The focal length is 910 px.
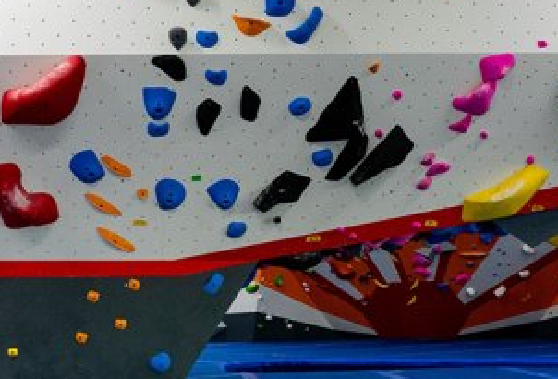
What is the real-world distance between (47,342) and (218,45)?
179 cm

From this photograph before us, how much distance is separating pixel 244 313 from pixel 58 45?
1076 cm

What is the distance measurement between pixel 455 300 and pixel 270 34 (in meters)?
10.4

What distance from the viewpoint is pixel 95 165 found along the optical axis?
4.70 m

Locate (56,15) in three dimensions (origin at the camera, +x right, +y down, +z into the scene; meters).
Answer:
(-1.13, -0.88, 4.53)

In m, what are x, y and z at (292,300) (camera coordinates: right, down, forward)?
(0.22, 1.81, 15.10)

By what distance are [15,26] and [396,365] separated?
6.31 metres

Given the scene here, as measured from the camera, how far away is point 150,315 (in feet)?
16.0

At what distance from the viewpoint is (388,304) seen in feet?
48.9

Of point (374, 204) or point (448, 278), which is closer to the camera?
point (374, 204)

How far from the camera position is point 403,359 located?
1021 centimetres

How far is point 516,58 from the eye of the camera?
506cm

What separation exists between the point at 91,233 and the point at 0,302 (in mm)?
575

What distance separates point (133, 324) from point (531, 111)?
2517mm

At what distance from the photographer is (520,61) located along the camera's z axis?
5.08m

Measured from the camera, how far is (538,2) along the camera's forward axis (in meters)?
5.09

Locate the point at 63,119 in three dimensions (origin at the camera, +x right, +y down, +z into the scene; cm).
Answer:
(-110, -36, 459)

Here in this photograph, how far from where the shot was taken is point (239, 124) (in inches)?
190

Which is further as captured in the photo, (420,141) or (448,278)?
(448,278)

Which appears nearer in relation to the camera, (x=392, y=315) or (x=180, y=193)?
(x=180, y=193)

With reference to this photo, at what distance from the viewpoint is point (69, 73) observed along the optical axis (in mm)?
4487
